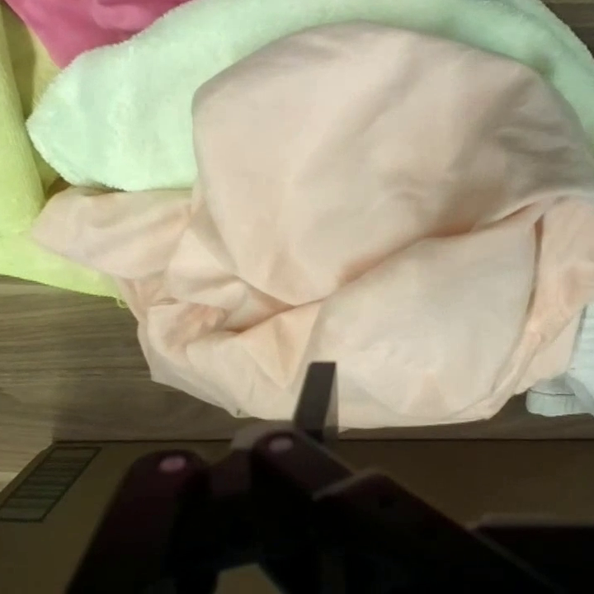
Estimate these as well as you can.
Query: i want the pale green cloth at (110, 126) where the pink cloth at (389, 240) is. how far left/right, up/down and forward/back in camera terms? In centimetres, please.
Result: 14.7 right, 6.6 down, 5.8 back
Query: Is the pink cloth at (389, 240) narrow enough for a parallel gripper with a 50 cm stroke? (yes/no)
Result: yes
